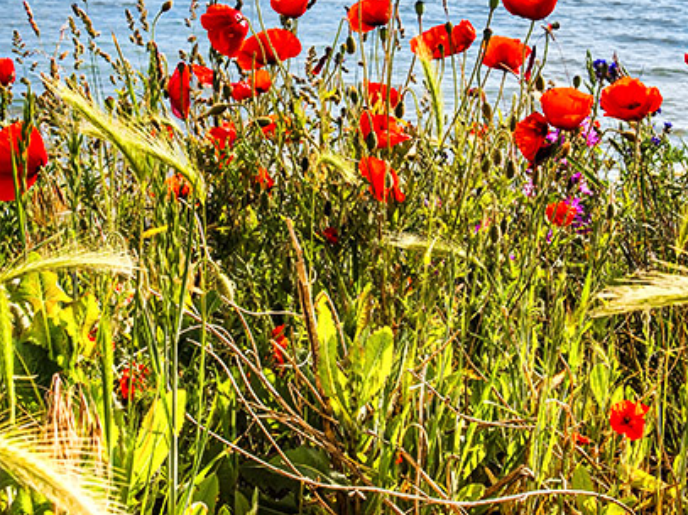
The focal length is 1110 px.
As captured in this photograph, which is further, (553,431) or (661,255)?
(661,255)

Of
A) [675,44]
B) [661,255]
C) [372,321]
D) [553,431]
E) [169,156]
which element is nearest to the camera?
[169,156]

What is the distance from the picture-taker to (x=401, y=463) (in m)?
1.92

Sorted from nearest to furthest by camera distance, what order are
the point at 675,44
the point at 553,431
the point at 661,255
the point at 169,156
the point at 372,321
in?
the point at 169,156 < the point at 553,431 < the point at 372,321 < the point at 661,255 < the point at 675,44

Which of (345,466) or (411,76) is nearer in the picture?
(345,466)

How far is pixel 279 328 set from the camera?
6.72 feet

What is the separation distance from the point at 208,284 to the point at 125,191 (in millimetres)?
226

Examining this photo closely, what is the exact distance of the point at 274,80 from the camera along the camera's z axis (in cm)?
241

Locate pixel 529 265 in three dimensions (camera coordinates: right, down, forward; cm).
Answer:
(34, 1, 203)

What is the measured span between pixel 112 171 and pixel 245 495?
637 mm

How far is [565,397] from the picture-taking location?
6.58ft

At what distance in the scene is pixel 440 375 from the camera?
1.88 m

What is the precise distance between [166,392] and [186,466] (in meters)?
0.33

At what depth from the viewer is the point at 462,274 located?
85.4 inches

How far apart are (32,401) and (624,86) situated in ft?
4.61

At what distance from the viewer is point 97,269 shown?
146 centimetres

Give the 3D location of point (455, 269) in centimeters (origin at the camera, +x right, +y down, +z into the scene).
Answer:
(20, 2, 203)

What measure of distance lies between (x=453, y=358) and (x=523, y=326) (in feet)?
1.07

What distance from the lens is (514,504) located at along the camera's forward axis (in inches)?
75.0

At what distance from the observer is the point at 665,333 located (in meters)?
2.25

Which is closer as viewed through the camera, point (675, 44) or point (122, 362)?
point (122, 362)

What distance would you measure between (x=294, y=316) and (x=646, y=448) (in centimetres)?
72

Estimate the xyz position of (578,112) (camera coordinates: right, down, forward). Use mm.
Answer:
(475, -293, 2215)
